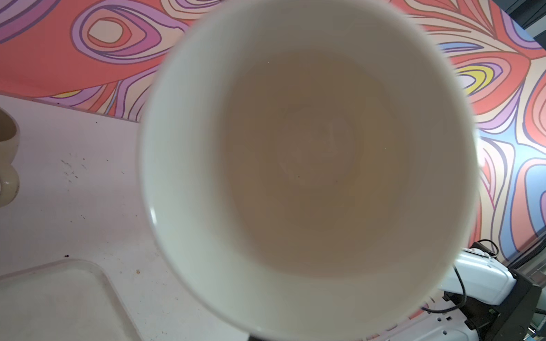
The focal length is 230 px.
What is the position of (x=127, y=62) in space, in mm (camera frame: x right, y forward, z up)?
(-360, 609, 252)

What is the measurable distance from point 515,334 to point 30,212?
0.711 m

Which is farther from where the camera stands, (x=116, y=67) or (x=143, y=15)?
(x=116, y=67)

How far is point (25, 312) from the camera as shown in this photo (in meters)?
0.269

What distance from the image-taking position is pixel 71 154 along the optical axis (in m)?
0.466

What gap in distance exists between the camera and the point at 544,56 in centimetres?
53.9

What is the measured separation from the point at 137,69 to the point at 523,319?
0.916 meters

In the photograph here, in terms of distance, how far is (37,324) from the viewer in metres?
0.269

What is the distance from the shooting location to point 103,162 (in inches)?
20.09

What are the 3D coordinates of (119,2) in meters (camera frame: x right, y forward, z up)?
(-0.316, 0.503, 0.325)

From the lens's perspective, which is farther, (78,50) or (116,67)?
(116,67)

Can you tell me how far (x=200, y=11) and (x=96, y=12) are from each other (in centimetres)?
24.8

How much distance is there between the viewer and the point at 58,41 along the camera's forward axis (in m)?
0.480

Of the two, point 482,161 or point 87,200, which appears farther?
point 482,161

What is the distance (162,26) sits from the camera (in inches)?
23.79

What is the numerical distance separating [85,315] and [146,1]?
1.876 ft

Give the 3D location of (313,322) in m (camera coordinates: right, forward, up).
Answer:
(0.011, 0.063, -0.039)

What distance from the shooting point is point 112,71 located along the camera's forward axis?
0.596m

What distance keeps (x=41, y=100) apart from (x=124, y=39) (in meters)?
0.209

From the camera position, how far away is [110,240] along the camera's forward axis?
39.9 cm

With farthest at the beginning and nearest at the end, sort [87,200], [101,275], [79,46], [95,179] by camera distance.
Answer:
[79,46] > [95,179] > [87,200] > [101,275]

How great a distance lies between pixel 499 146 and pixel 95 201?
93.5cm

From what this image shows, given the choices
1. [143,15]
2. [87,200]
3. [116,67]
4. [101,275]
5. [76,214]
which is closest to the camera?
[101,275]
